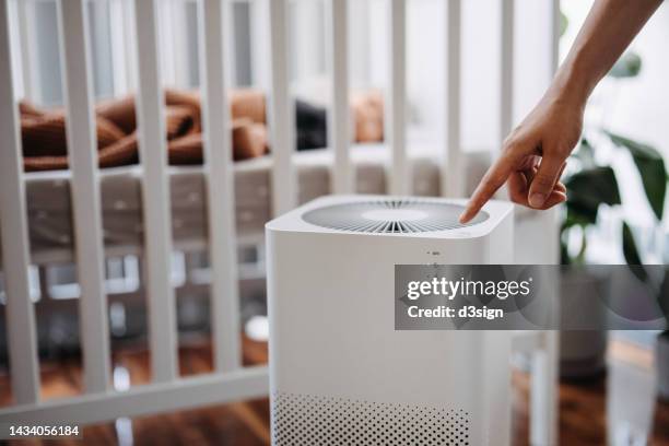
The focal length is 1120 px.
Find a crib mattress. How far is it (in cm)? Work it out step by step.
Pixel: (194, 195)
Endpoints: (30, 221), (485, 159)
Span in the image = √((485 - 30)² + (221 - 159)²) = 459 px
Real span ≈ 72.8 cm
Depth = focal length · real span / span in the image = 1120 · 72.8 / 459 = 177.6 cm
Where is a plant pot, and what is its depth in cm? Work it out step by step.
Pixel: (583, 341)
Endpoints: (583, 271), (583, 378)
Span in the image = 378 - 271 = 107 px
Real span ≈ 22.0 cm
Depth = focal length · real span / span in the image = 1120 · 22.0 / 107 = 230.3 cm
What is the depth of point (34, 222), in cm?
169.3
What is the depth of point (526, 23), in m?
1.889
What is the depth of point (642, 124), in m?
2.401
